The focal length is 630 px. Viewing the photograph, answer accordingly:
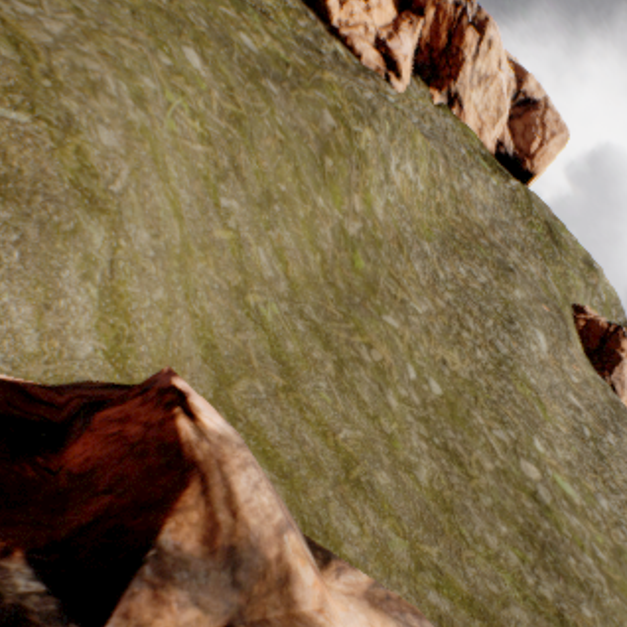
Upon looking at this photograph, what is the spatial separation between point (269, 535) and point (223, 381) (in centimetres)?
774

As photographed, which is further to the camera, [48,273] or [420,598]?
[420,598]

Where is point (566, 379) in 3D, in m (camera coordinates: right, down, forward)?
(18.01, 4.60, 42.22)

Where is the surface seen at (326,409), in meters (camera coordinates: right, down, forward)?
(0.46, 2.89, 18.80)

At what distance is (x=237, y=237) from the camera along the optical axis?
20247 millimetres

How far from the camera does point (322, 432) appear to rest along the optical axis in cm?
1766

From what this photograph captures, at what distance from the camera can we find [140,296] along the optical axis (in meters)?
14.2

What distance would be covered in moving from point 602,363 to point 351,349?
3781cm

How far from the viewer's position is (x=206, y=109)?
22.2 metres

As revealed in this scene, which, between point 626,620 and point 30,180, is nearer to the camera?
point 30,180

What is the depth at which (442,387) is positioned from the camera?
26.9m

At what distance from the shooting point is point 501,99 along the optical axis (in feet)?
246

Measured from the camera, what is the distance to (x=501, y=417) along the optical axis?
2854cm

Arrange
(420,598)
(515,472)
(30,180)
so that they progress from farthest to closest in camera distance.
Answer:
(515,472) > (420,598) > (30,180)

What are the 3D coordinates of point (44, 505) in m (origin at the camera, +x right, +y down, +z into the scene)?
(-3.19, 2.40, 8.18)

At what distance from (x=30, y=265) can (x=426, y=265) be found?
87.4 feet

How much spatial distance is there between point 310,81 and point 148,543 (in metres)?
29.2

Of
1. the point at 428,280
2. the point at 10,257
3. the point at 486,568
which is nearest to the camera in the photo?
the point at 10,257

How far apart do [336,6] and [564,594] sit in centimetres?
5935

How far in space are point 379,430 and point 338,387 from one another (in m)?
1.96

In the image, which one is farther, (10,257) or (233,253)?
(233,253)

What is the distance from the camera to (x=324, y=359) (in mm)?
20779

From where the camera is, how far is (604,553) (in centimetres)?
2378
